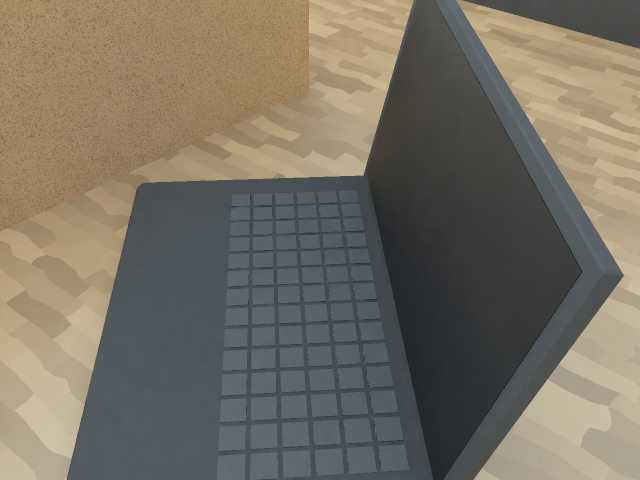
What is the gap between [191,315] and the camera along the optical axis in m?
0.437

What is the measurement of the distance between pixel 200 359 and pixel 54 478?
0.359ft

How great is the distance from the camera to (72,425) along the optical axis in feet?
1.263

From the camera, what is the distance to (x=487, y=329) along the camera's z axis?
0.956ft

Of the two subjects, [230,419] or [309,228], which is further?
[309,228]

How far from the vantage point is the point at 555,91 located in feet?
2.329

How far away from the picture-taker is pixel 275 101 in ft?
2.210

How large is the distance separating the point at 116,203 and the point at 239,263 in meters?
0.150

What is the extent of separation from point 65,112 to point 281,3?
0.789ft

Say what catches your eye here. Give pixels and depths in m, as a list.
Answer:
- laptop (350, 297): 0.451 m

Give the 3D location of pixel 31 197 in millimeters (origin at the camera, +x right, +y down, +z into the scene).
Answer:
(-248, -37, 523)

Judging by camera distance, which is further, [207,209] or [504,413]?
[207,209]

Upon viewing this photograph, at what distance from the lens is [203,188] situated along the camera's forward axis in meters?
0.546

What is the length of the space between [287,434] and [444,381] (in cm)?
10.2

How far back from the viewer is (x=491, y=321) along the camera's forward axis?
28.8cm

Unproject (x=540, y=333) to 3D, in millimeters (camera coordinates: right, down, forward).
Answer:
(89, 38, 246)

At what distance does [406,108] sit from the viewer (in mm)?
450

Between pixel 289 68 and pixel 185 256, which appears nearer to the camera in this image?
pixel 185 256
